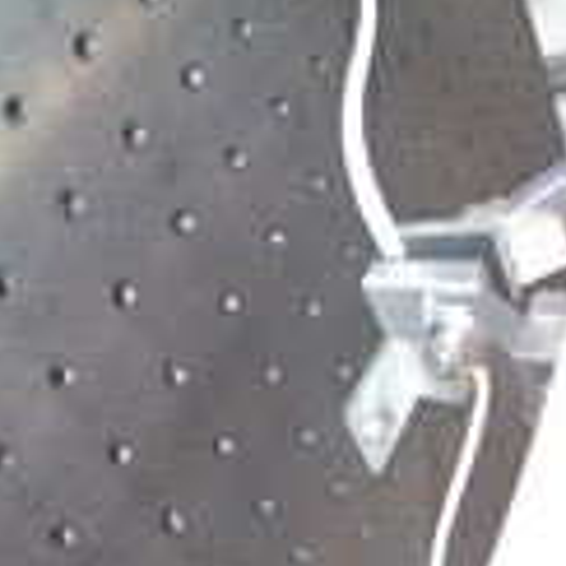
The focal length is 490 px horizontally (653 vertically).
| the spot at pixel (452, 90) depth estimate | 23 cm. |
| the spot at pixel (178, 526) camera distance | 14 cm. |
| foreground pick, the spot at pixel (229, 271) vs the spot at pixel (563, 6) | The spot at pixel (229, 271). |
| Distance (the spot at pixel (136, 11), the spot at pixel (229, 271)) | 7 cm. |
